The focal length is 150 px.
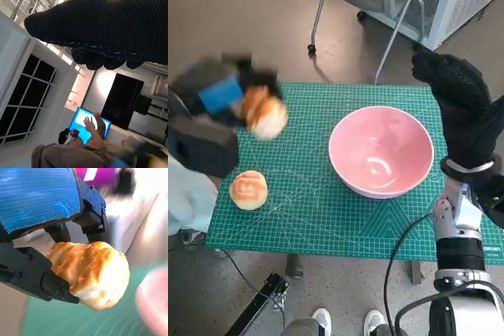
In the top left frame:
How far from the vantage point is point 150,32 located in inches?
2.39

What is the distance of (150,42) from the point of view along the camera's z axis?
0.204 ft

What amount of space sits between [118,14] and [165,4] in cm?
1.9

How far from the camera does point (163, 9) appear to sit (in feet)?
0.185

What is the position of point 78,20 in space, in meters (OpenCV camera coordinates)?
(-0.002, -0.032, 0.073)

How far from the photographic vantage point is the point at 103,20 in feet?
0.222

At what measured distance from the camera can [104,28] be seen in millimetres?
69

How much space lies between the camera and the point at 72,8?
0.075 m

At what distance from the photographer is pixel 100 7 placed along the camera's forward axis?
2.68 inches

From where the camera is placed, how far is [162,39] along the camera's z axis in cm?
5.9

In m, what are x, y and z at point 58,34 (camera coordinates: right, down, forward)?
(-0.014, -0.027, 0.082)

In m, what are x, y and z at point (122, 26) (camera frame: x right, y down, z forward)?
(0.017, -0.026, 0.065)

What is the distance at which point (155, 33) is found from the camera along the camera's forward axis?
2.36 inches
